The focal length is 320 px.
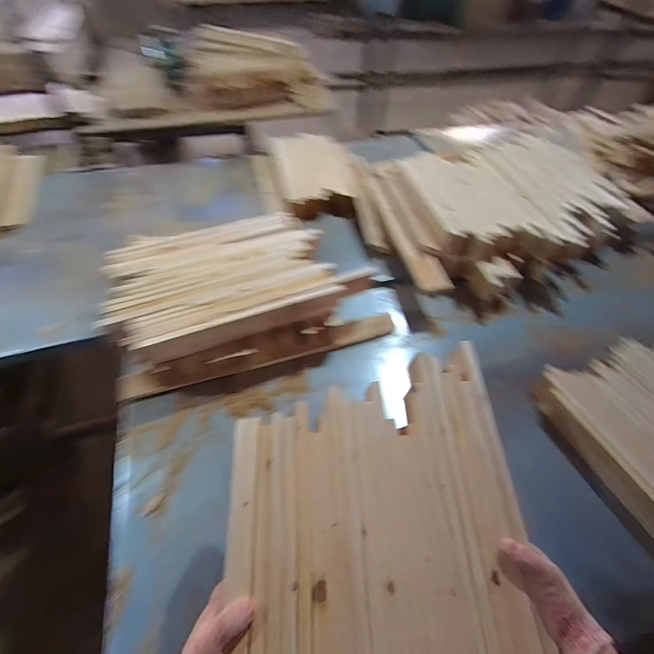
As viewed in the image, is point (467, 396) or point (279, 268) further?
point (279, 268)

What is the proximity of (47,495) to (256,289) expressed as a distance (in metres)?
1.114

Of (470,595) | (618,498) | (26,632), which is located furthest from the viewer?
(26,632)

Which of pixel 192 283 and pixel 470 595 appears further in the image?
pixel 192 283

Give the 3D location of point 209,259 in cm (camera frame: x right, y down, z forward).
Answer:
(-31.4, -18.2, 86.7)

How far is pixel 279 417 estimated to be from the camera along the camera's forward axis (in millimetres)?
520

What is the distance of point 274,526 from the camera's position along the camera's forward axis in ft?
1.493

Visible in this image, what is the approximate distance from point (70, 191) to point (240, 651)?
4.800ft

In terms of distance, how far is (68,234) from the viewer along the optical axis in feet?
3.926

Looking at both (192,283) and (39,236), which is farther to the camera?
(39,236)

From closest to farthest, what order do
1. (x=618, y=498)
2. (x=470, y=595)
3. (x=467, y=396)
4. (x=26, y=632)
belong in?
(x=470, y=595) < (x=467, y=396) < (x=618, y=498) < (x=26, y=632)

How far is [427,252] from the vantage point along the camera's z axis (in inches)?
40.16

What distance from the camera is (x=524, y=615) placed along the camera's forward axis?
0.433 metres

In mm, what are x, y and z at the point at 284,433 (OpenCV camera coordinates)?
(-67, 168, 510)

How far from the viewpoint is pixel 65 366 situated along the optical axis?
125.0 centimetres

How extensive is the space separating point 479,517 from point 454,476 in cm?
6.4

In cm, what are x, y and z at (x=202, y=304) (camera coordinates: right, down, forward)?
(-30.2, -5.4, 78.2)

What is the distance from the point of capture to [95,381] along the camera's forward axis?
1.332 meters

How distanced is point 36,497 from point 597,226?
2.172 metres

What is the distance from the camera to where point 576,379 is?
796mm

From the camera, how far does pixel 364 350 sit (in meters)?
0.935

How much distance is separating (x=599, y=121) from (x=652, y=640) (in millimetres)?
2613

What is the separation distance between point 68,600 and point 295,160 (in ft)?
5.962
